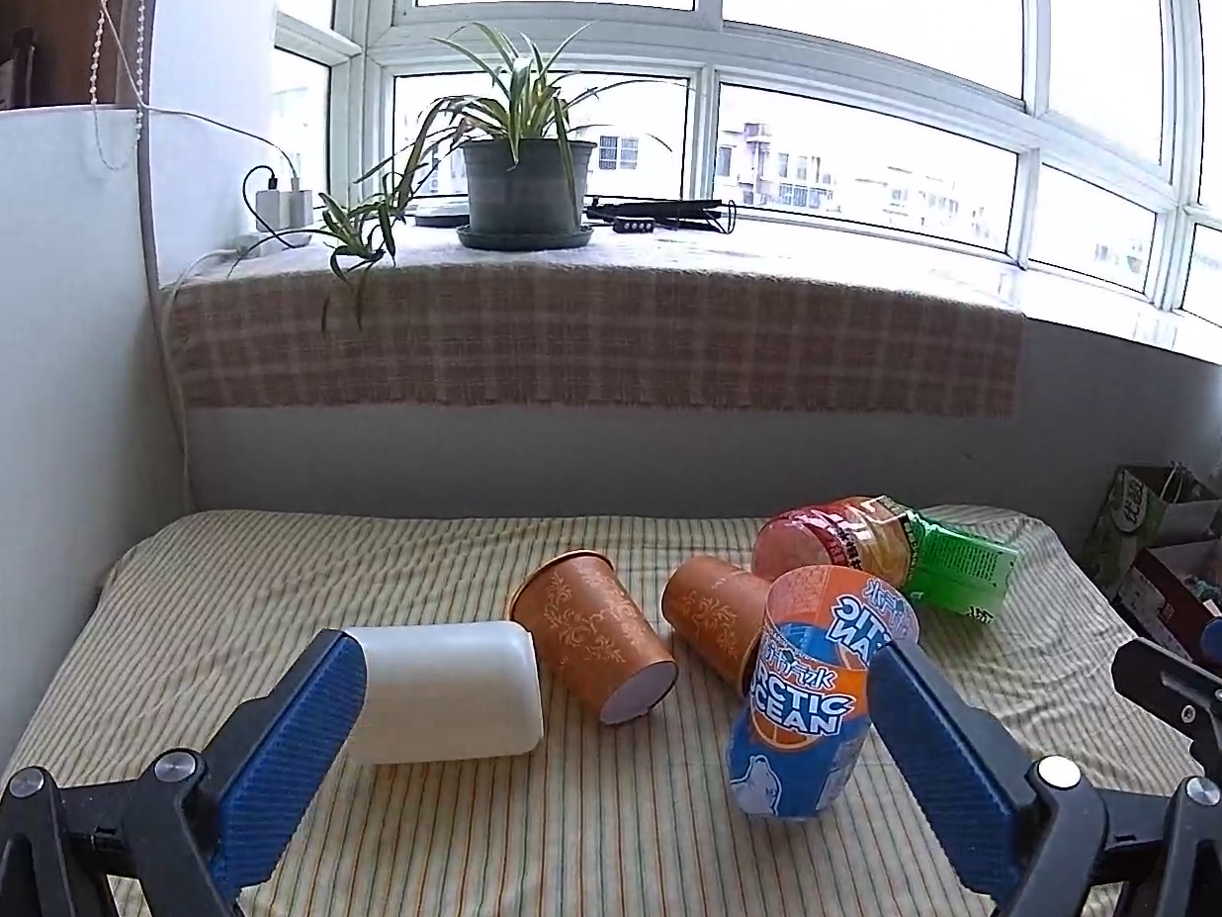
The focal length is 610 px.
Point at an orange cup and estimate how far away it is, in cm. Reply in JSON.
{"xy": [577, 611], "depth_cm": 32.1}
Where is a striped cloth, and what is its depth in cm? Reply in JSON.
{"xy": [457, 915], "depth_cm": 21.0}
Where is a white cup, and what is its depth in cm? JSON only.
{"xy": [451, 691], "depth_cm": 26.3}
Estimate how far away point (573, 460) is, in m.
0.593
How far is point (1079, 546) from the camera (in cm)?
73.2
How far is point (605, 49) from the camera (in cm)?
101.8
